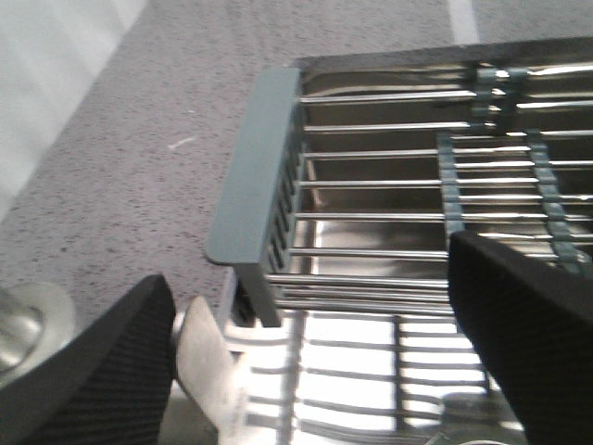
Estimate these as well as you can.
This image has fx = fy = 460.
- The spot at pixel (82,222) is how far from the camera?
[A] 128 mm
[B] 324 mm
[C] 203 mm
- B
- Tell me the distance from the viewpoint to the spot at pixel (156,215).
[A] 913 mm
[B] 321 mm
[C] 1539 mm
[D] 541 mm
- B
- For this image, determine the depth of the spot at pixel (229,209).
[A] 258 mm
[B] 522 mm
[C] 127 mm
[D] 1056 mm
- A
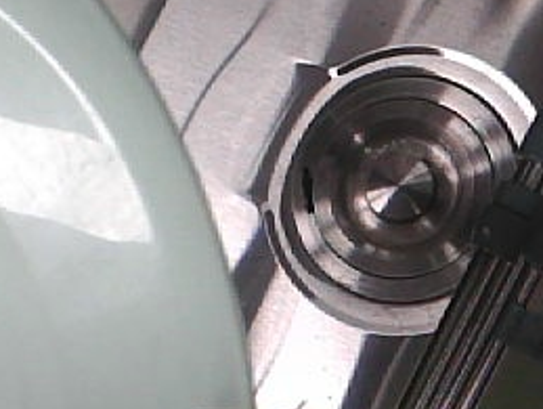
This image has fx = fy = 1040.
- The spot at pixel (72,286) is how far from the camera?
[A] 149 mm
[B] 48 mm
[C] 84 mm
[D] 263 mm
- A
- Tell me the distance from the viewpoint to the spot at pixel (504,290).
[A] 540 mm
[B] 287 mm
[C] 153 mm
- B
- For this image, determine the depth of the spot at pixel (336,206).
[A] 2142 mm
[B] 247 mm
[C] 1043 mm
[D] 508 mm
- D
